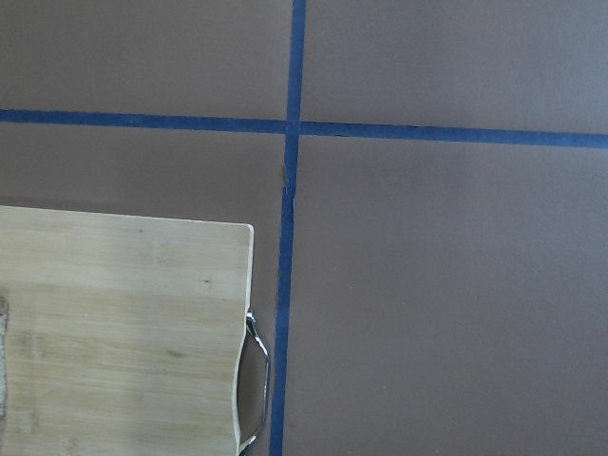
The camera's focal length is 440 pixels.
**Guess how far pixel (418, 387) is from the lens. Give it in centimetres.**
About 32.9 centimetres

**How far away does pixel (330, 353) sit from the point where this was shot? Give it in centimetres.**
About 33.1 centimetres

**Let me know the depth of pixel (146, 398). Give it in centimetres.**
About 32.3 centimetres

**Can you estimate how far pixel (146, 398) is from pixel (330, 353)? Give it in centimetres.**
About 13.9 centimetres

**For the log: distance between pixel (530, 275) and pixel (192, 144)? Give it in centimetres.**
About 27.1 centimetres

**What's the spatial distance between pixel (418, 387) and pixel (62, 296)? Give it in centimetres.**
About 27.3 centimetres

